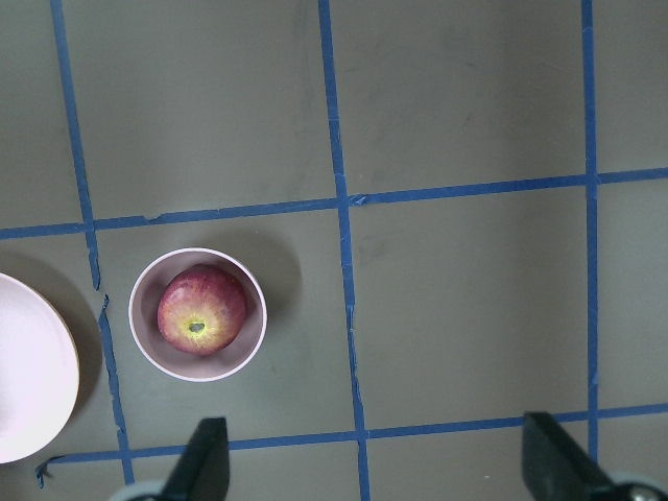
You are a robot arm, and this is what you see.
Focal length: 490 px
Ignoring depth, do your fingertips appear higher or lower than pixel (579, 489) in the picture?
higher
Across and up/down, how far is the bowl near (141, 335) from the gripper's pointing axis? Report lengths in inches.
left by 7.3 inches / down by 1.7 inches
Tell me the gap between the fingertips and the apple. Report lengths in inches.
roughly 10.9 inches
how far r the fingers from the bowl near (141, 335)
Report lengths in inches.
roughly 12.8 inches
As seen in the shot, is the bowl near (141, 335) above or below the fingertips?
above
